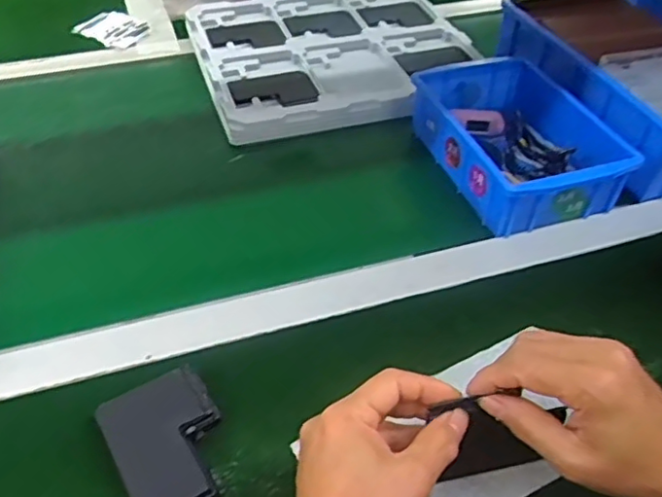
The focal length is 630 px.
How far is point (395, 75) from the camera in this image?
0.761 meters

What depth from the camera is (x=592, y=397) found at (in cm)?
31.5

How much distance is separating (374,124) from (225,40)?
8.72 inches

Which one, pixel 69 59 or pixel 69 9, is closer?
pixel 69 59

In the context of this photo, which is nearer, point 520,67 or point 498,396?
point 498,396

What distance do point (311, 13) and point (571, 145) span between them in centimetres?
42.9

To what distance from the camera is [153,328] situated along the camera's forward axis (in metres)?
0.481

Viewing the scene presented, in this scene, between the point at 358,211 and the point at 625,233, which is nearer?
the point at 625,233

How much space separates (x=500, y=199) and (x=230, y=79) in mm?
350

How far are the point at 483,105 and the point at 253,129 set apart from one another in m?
0.256

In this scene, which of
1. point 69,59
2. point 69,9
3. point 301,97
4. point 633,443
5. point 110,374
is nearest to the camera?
point 633,443

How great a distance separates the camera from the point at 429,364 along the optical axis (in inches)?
18.28

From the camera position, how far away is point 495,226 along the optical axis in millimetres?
575

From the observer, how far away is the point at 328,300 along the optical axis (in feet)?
1.654

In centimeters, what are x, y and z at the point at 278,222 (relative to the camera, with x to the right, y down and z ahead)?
(-6.1, -3.0, 72.7)

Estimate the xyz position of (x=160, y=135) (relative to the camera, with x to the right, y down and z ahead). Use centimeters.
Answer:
(-18.6, -12.3, 68.5)

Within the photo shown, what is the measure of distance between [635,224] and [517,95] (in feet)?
0.600

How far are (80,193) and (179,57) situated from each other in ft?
0.842

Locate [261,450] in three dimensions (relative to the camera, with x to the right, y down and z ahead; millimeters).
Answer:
(-46, 132, 410)

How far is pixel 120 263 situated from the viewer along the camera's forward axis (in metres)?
0.622

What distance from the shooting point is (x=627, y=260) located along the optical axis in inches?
22.10

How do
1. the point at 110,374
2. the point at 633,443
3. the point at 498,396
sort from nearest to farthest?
the point at 633,443, the point at 498,396, the point at 110,374

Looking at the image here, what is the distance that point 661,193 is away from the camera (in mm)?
675
